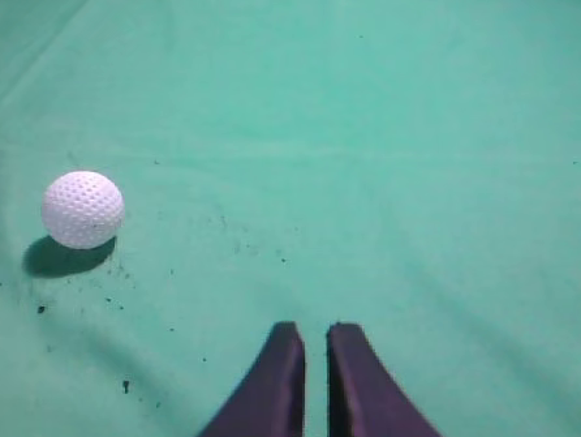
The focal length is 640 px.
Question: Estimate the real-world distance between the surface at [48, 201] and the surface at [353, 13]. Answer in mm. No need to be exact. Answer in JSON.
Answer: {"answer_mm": 335}

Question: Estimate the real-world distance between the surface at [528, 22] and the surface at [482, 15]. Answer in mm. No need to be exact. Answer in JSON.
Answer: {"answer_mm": 39}

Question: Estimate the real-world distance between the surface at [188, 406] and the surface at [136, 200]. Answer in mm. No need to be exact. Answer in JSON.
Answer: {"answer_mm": 144}

